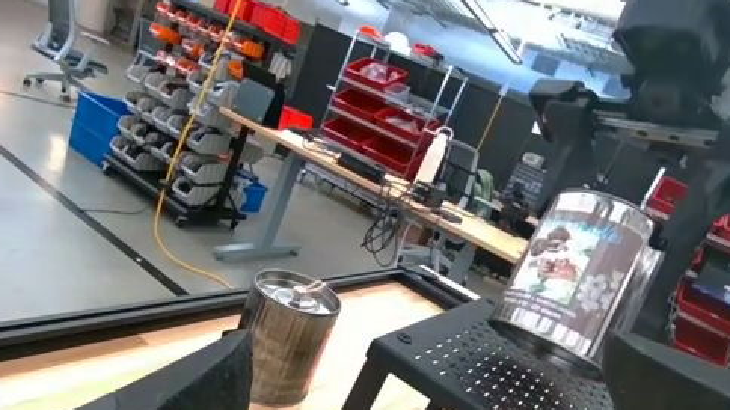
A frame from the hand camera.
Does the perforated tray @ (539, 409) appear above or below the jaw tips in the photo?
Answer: Below.
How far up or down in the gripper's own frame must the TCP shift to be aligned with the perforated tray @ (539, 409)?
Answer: 102 millimeters down.
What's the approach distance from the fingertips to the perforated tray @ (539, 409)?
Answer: 123 millimeters.
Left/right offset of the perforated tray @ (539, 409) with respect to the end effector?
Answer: 69 millimeters right.
